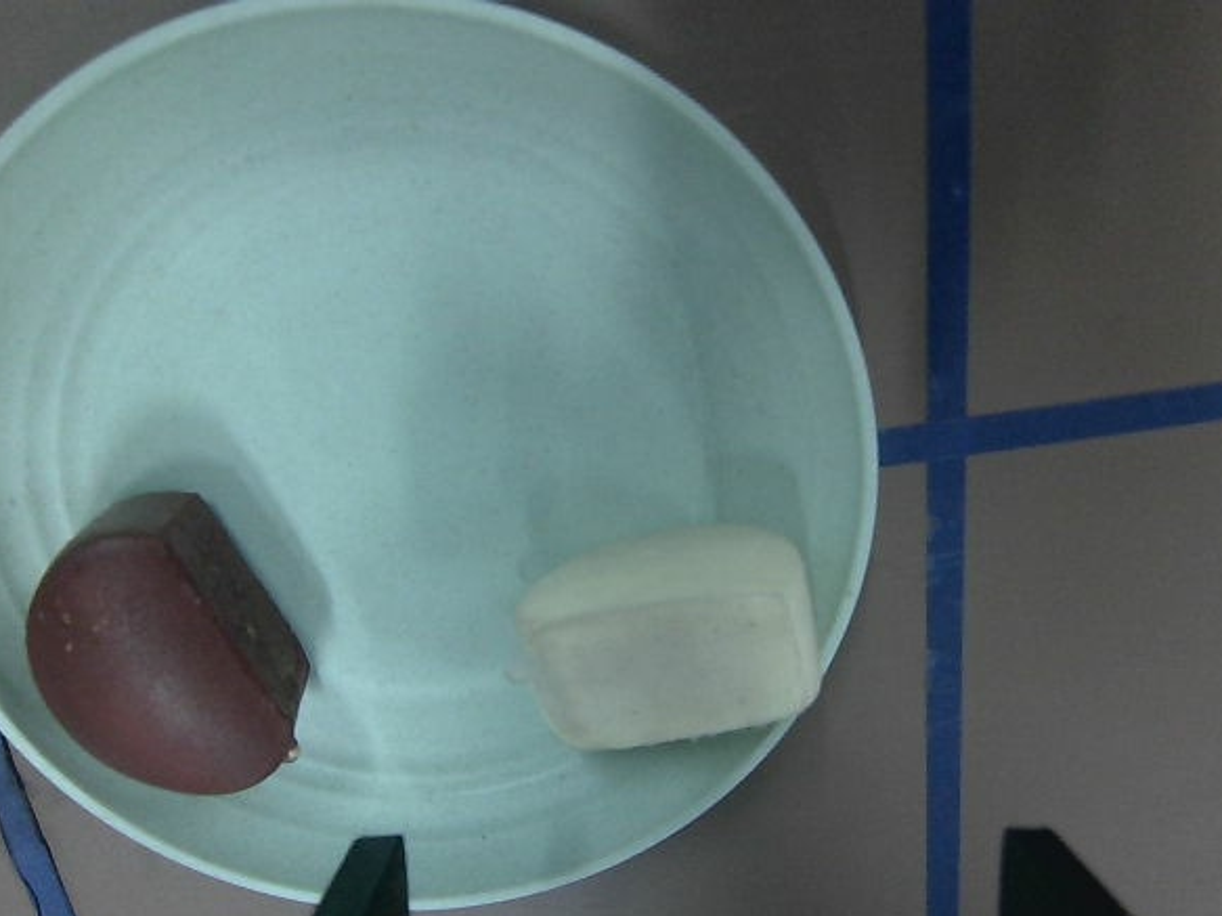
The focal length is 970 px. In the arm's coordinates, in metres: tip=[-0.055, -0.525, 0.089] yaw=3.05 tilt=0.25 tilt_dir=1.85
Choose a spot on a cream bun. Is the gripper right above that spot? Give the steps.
Cream bun: at (678, 634)
Going straight down, the gripper lands at: (660, 710)
Error right in the picture ≈ 0.003 m
Error up in the picture ≈ 0.017 m
Picture right, in the arm's axes = (cos(yaw), sin(yaw)) = (cos(3.05), sin(3.05)) = (-0.996, 0.091)
Picture up, in the arm's axes = (-sin(yaw), cos(yaw)) = (-0.091, -0.996)
Move = error right · picture right + error up · picture up = 0.003 · (-0.996, 0.091) + 0.017 · (-0.091, -0.996) = (-0.005, -0.017) m
Target = tip + move = (-0.055, -0.525) + (-0.005, -0.017) = (-0.060, -0.542) m
Length of the move = √((-0.005)² + (-0.017)²) = 0.018 m
Lined up (within 0.02 m)? 0.018 < 0.02, so yes
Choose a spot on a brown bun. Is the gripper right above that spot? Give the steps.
Brown bun: at (166, 669)
Going straight down, the gripper lands at: (660, 710)
Error right in the picture ≈ -0.099 m
Error up in the picture ≈ 0.014 m
Picture right, in the arm's axes = (cos(yaw), sin(yaw)) = (cos(3.05), sin(3.05)) = (-0.996, 0.091)
Picture up, in the arm's axes = (-sin(yaw), cos(yaw)) = (-0.091, -0.996)
Move = error right · picture right + error up · picture up = -0.099 · (-0.996, 0.091) + 0.014 · (-0.091, -0.996) = (0.097, -0.023) m
Target = tip + move = (-0.055, -0.525) + (0.097, -0.023) = (0.042, -0.548) m
Length of the move = √(0.097² + (-0.023)²) = 0.100 m
Lined up (within 0.02 m)? 0.100 ≥ 0.02, so no
